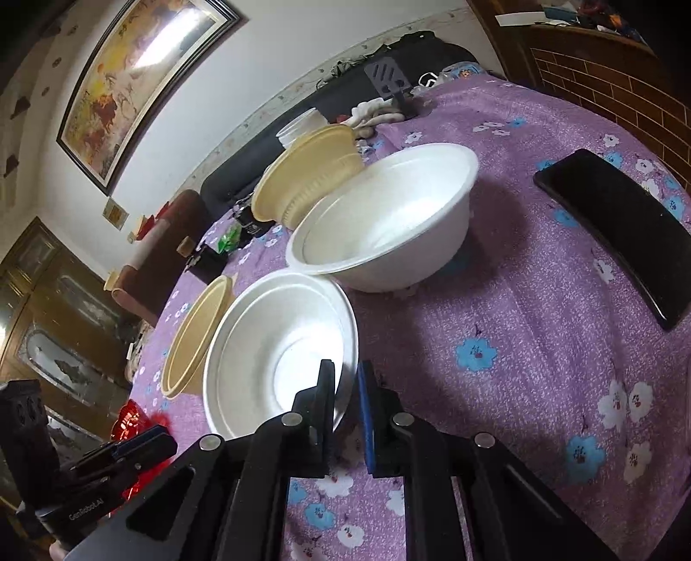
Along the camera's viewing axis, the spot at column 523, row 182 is 164 millimeters out.
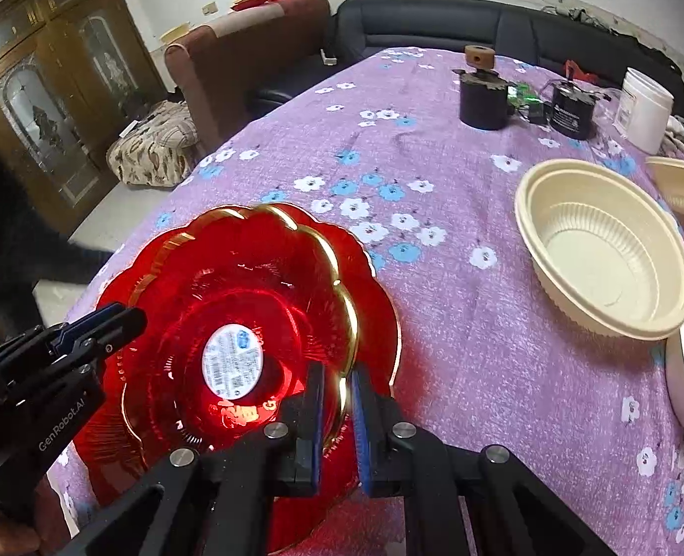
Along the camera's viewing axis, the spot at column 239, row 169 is 295 millimeters out.
